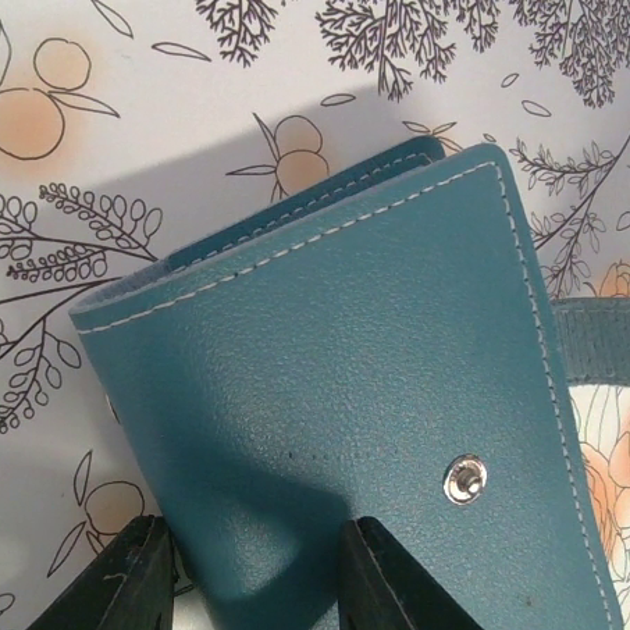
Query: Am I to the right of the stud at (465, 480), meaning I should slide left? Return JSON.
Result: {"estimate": false}
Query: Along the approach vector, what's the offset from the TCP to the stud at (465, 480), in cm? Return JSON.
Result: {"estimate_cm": 1.1}
